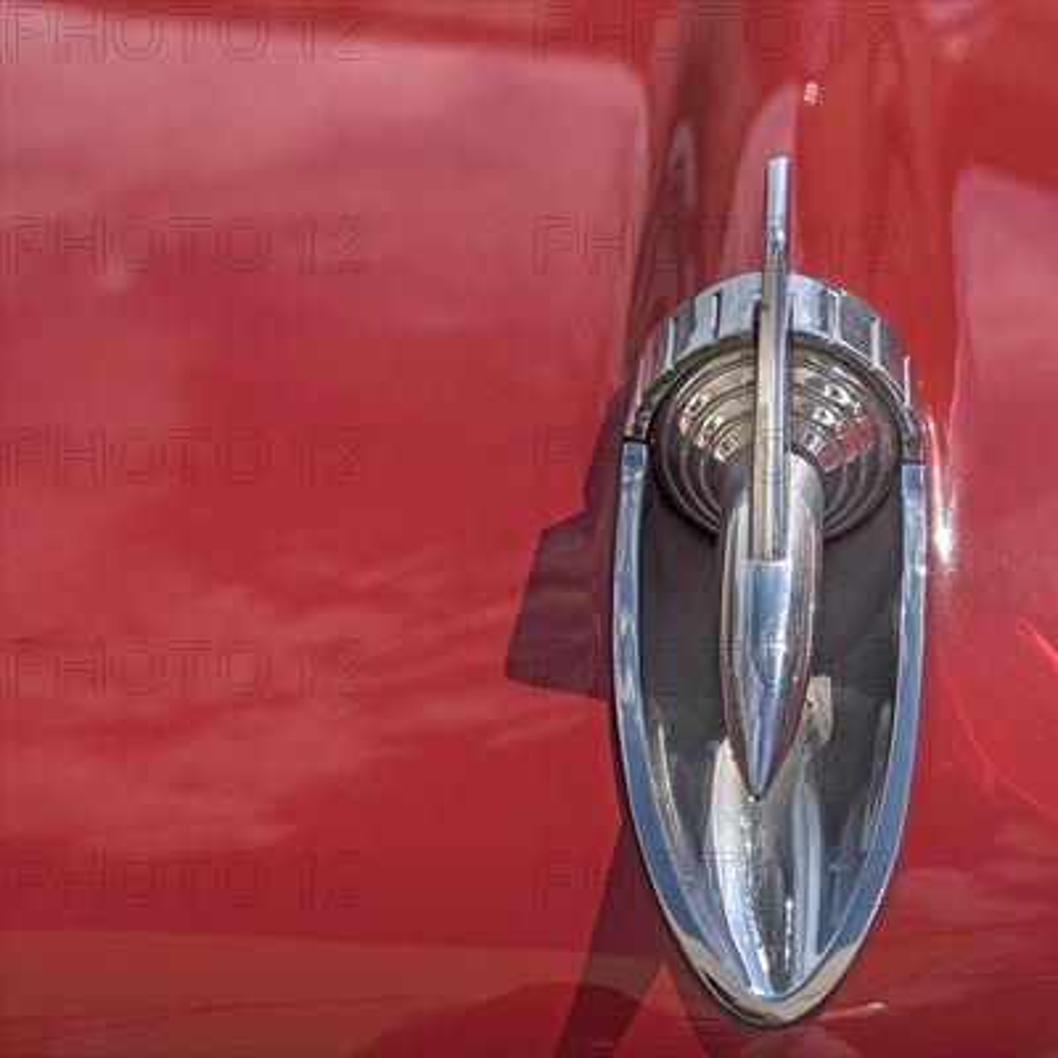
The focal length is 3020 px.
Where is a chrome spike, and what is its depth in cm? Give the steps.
Position in the image: (771, 540)
Edges: (760, 794), (781, 160)
Span in pixels = √((781 − 760)² + (794 − 160)²) = 634 px
Real span ≈ 17.7 cm
Depth = focal length × real span / span in pixels = 3020 × 17.7 / 634 = 84.3 cm
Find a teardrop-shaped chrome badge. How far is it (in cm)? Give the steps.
Position in the image: (773, 628)
Edges: (765, 1017), (773, 160)
Span in pixels = √((773 − 765)² + (1017 − 160)²) = 857 px
Real span ≈ 25.4 cm
Depth = focal length × real span / span in pixels = 3020 × 25.4 / 857 = 89.5 cm
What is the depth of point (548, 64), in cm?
113.5
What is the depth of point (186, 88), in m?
1.110
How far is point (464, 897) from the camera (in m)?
0.866
